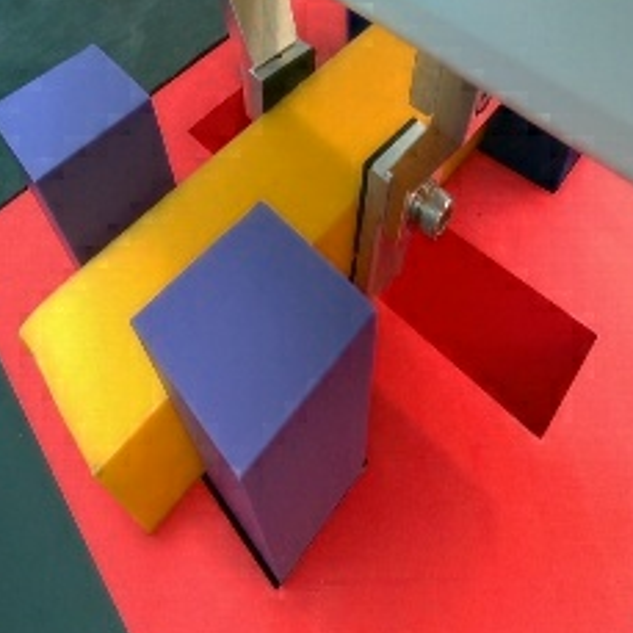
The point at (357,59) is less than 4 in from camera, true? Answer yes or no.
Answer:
No
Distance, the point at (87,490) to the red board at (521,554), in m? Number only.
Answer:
0.114
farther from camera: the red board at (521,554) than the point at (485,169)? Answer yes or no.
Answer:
No
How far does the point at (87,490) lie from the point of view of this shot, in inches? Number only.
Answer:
4.7
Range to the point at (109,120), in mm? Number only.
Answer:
104
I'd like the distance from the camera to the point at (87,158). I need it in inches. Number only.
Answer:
4.0
